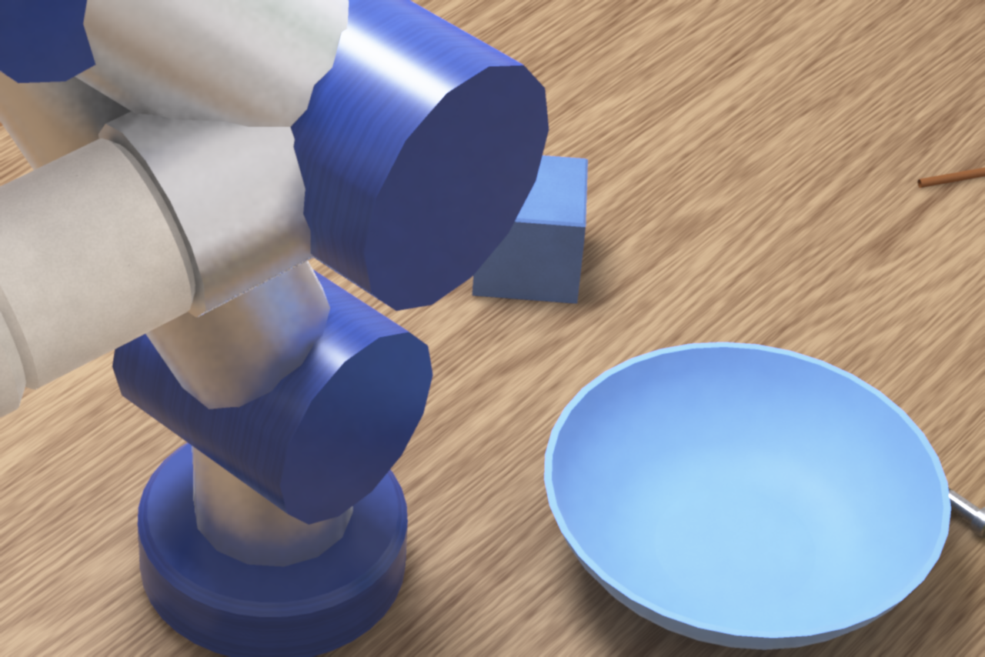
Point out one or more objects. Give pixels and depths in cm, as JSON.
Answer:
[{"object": "bowl", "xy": [746, 494], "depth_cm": 107.5}]

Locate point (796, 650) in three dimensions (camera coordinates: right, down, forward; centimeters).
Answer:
(12.4, 13.1, 101.7)

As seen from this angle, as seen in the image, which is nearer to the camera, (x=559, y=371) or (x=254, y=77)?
(x=254, y=77)

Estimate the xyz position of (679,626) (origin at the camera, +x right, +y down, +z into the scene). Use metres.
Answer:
(0.073, 0.116, 0.973)

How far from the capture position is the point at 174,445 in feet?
3.550

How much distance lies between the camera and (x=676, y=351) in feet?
3.546

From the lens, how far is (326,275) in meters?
1.170

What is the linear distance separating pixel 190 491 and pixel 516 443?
15.7cm

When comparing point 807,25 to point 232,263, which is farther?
point 807,25

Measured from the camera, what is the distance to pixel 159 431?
108.7 cm

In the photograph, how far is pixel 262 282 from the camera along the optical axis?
75.2 centimetres

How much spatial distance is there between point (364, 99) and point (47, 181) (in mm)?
94

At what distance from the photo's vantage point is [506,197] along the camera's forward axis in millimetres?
774

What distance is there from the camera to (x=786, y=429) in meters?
1.087

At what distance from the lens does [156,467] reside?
1072mm

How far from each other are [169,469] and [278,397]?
131mm

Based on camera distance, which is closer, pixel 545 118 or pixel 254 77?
pixel 254 77

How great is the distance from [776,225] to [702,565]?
23.4 centimetres
